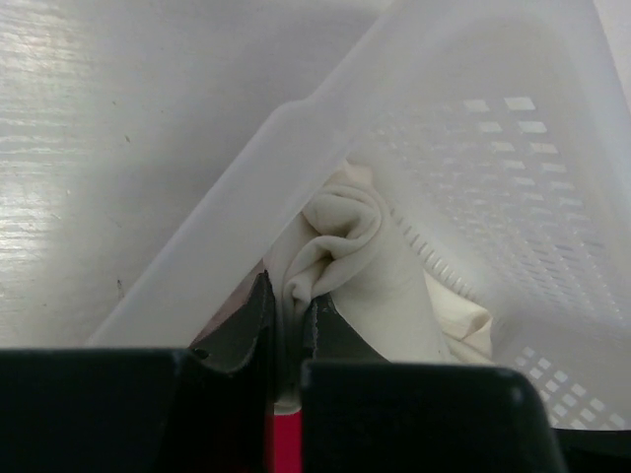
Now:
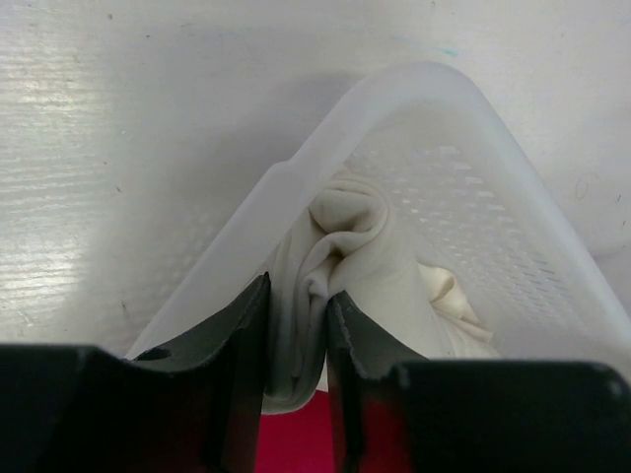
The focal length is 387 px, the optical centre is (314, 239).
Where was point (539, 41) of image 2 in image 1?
[616, 27]
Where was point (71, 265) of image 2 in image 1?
[59, 227]
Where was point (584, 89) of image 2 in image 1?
out of view
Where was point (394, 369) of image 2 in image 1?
on the gripper
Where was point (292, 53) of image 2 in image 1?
out of view
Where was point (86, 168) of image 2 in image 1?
[89, 106]
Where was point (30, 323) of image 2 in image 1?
[1, 293]
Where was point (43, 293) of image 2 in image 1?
[21, 258]
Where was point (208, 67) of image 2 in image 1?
out of view
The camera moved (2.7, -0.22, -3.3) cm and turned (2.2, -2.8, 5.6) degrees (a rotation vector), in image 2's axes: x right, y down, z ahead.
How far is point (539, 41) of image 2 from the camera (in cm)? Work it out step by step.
Match in image 1: (616, 27)
Lens distortion: small
Without the rotation = (616, 27) rotated by (-2.2, 2.8, -5.6) degrees = (618, 9)
Shift in x = 618 − 539 = 79 px
Pixels from centre = 618 − 314 = 304 px
Depth = (focal length × move right − pixels from centre × move ahead) ÷ shift = (387 × 2.7 − 304 × (-3.3)) ÷ 79 = (1044.9 − (-1003.2)) ÷ 79 = 2048.1 ÷ 79 = 25.9 cm
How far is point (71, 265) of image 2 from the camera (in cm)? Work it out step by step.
Match in image 1: (59, 227)
Lens distortion: small
Without the rotation = (59, 227) rotated by (-2.2, 2.8, -5.6) degrees = (86, 265)
Shift in x = 86 − 71 = 15 px
Pixels from centre = 86 − 314 = -228 px
Depth = (focal length × move right − pixels from centre × move ahead) ÷ shift = (387 × 2.7 − (-228) × (-3.3)) ÷ 15 = (1044.9 − 752.4) ÷ 15 = 292.5 ÷ 15 = 19.5 cm
